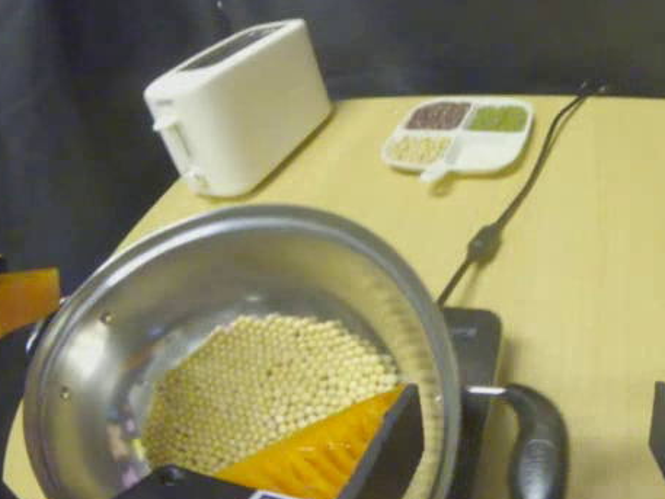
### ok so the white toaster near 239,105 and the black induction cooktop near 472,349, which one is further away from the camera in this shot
It's the white toaster.

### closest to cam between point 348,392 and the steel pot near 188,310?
Point 348,392.

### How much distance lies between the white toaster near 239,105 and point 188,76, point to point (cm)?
Somewhere around 7.0 centimeters.

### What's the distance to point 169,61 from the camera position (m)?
Approximately 0.761 meters.

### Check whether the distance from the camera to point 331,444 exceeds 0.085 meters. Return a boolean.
true

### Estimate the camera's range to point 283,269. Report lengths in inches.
I'd say 11.3 inches.

